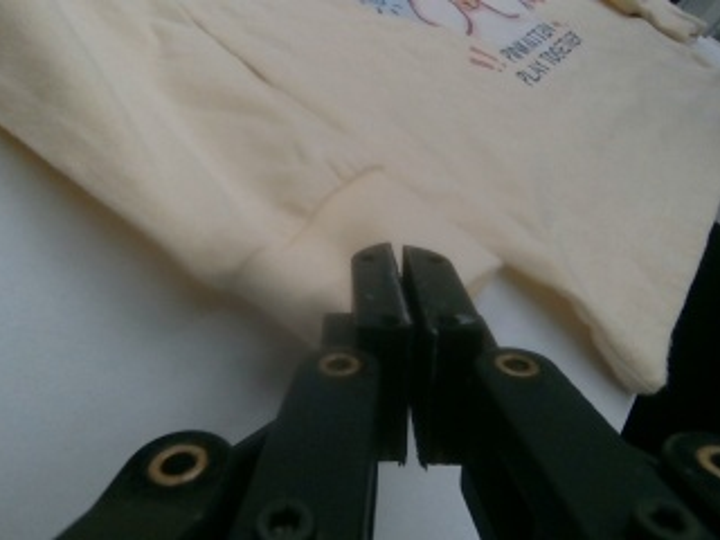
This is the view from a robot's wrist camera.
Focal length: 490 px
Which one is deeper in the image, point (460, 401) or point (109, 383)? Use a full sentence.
Measured from the camera, the farther of point (109, 383) and point (460, 401) is point (109, 383).

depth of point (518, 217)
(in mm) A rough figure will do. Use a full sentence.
The distance between the lens and point (518, 217) is 181 mm.

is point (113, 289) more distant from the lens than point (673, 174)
No

